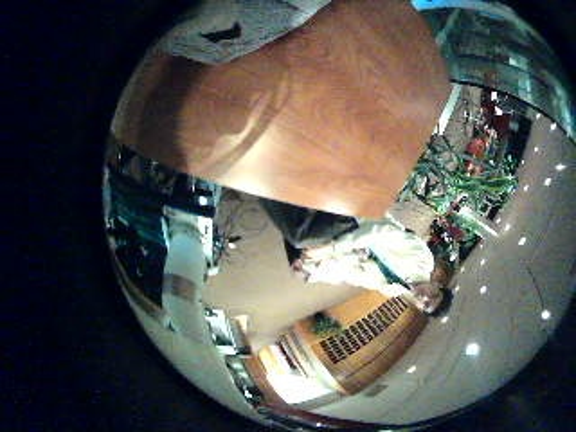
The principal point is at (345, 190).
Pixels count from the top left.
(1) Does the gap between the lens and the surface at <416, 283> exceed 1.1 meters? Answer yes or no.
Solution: No
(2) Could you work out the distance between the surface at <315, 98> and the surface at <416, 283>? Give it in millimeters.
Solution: Roughly 920 millimeters.
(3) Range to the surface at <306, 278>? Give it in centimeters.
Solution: I'd estimate 69.1 centimeters.
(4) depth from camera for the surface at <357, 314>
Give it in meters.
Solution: Roughly 3.303 meters.
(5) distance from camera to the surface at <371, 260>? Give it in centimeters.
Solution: The depth is 79.7 centimeters.
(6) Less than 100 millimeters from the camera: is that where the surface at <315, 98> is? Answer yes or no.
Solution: No
